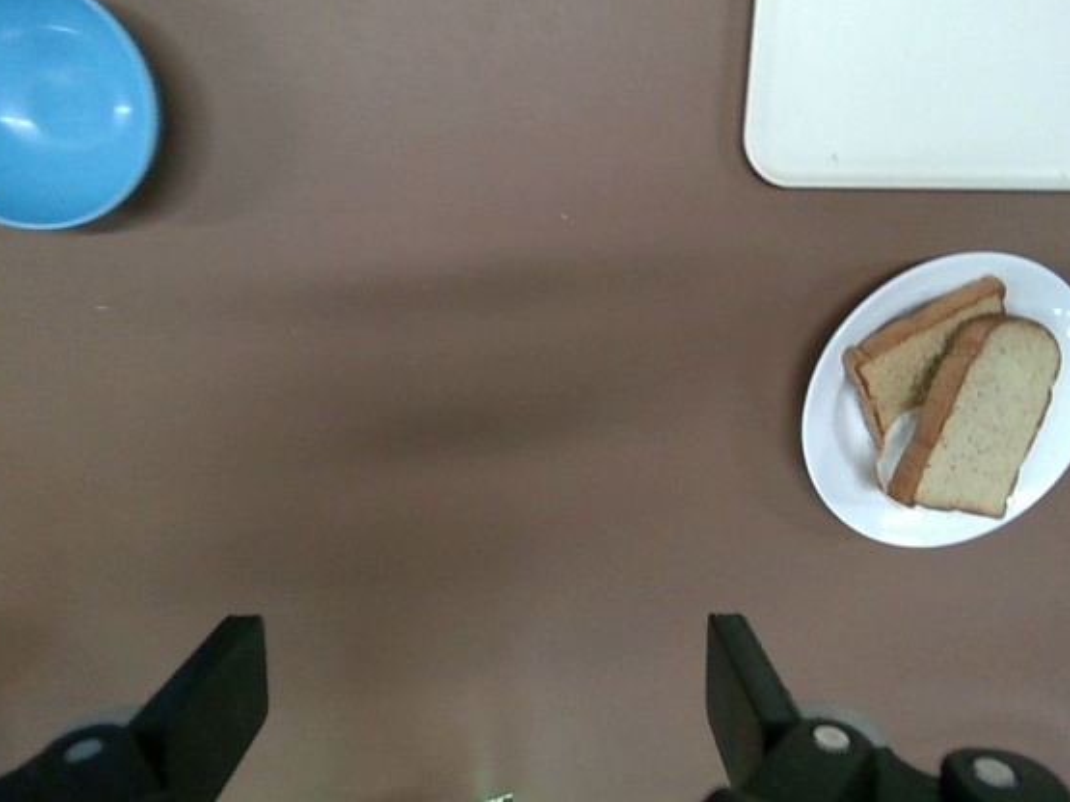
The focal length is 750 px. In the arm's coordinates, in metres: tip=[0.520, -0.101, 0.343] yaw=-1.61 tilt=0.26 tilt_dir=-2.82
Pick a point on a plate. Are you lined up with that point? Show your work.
Plate: pixel (839, 477)
Spot straight below the gripper: (469, 271)
Offset right in the image: about 0.257 m
Offset up in the image: about -0.154 m
Image right, in the arm's axes = (cos(yaw), sin(yaw)) = (cos(-1.61), sin(-1.61)) = (-0.039, -0.999)
Image up, in the arm's axes = (-sin(yaw), cos(yaw)) = (0.999, -0.039)
Move = offset right * image right + offset up * image up = 0.257 * (-0.039, -0.999) + (-0.154) * (0.999, -0.039) = (-0.164, -0.251) m
New position = tip + move = (0.520, -0.101) + (-0.164, -0.251) = (0.356, -0.352) m
Distance to move = sqrt((-0.164)^2 + (-0.251)^2) = 0.300 m
Lined up (within 0.02 m)? 0.300 >= 0.02, so no
